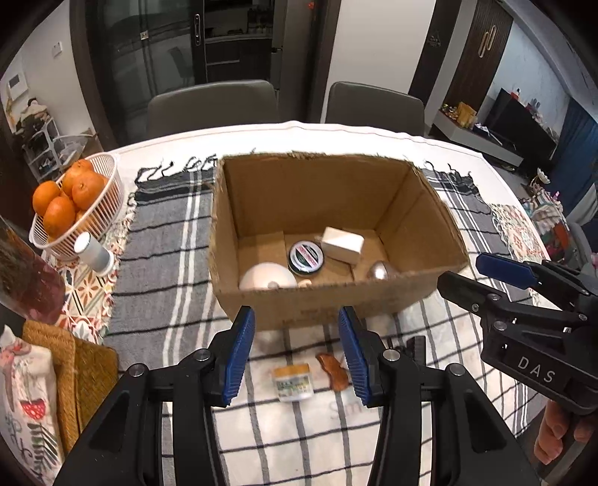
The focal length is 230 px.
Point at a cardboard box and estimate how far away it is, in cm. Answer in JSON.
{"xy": [273, 201], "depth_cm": 27.6}
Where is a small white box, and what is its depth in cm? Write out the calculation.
Pixel: (341, 245)
Opposite edges: (321, 240), (360, 251)
Apparent size = sqrt((360 - 321)^2 + (251 - 240)^2) = 41 px
Physical size ≈ 5.2 cm
Depth = focal length * physical size / apparent size = 230 * 5.2 / 41 = 29.2 cm
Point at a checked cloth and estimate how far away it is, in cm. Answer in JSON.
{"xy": [320, 439], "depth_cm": 20.8}
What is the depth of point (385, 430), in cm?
4.6
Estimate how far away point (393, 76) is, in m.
1.048
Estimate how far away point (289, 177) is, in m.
0.246
